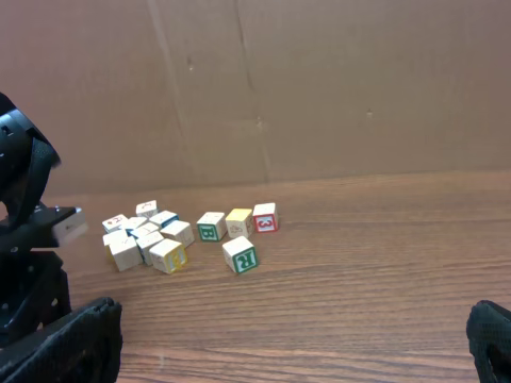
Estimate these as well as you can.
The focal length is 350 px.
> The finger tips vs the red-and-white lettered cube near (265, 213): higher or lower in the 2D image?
The finger tips are lower in the 2D image.
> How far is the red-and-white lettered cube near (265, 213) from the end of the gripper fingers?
39 cm in a straight line.
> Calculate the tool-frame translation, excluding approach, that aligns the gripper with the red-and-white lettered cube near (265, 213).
Shift 6 cm to the left and 16 cm down.
